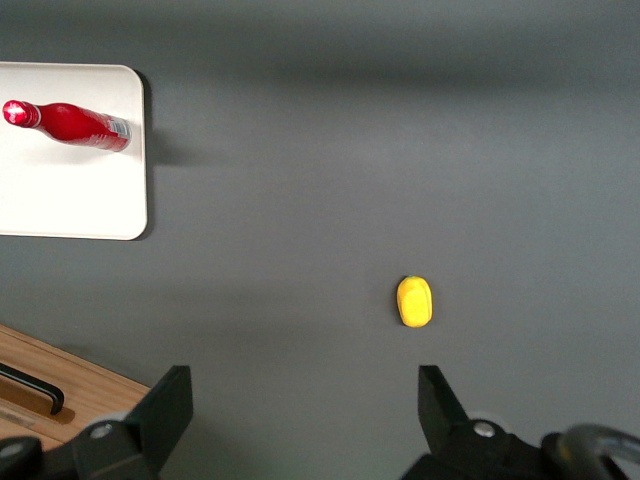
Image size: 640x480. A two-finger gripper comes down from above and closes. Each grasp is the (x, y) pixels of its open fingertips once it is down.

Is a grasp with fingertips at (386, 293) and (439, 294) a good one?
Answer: Yes

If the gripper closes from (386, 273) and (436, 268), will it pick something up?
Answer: No

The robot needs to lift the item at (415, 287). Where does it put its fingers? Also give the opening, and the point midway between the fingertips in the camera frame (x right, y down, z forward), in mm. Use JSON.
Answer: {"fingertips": [[389, 299], [435, 297]], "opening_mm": 70, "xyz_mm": [137, 91, 603]}

